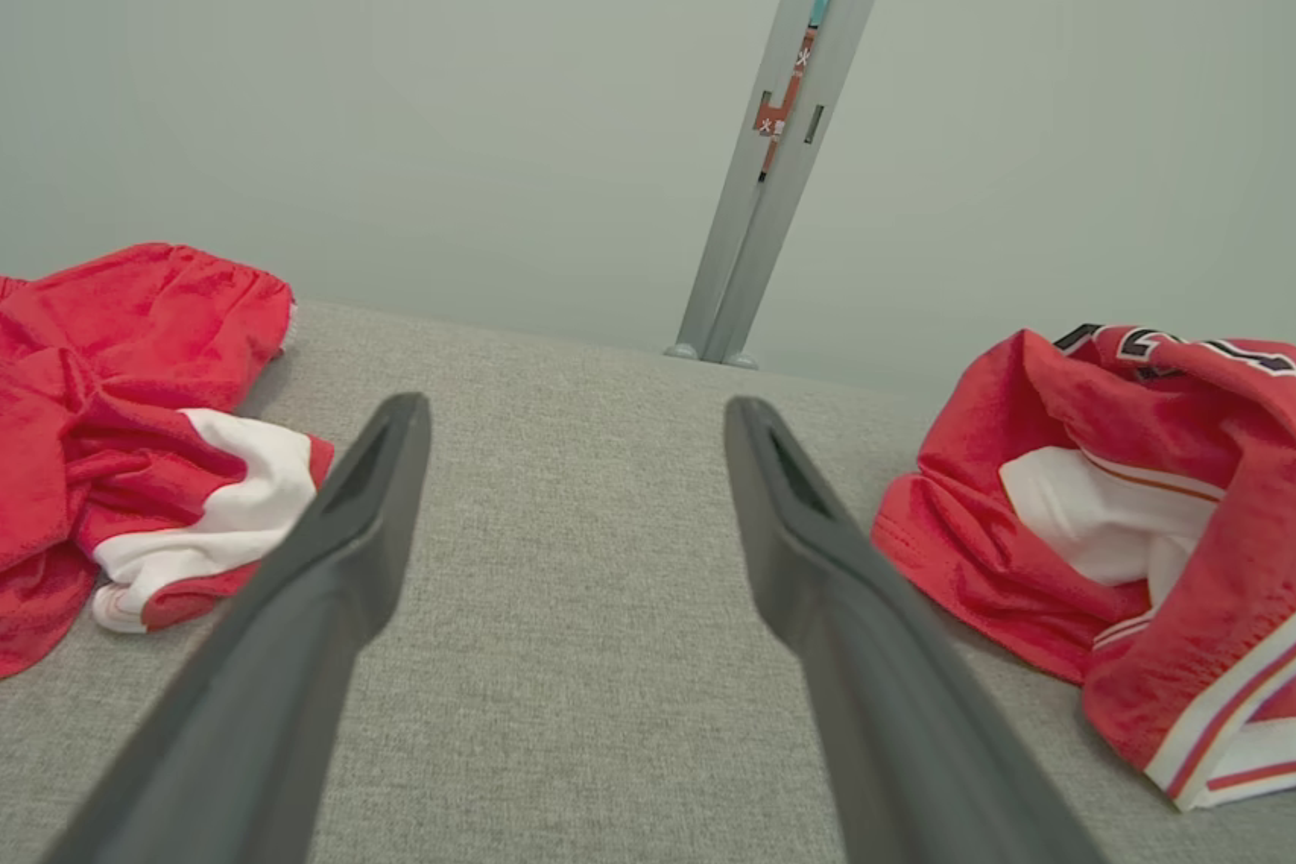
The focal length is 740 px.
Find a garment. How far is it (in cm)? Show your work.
Position in the image: (1109, 515)
Edges: (1028, 333), (1269, 792)
Apparent span = √((1269 - 1028)² + (792 - 333)²) = 518 px
Physical span ≈ 18.4 cm
Depth = focal length · physical span / apparent span = 740 · 18.4 / 518 = 26.3 cm
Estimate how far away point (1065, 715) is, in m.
0.256
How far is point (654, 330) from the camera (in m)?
0.775
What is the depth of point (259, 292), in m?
0.345
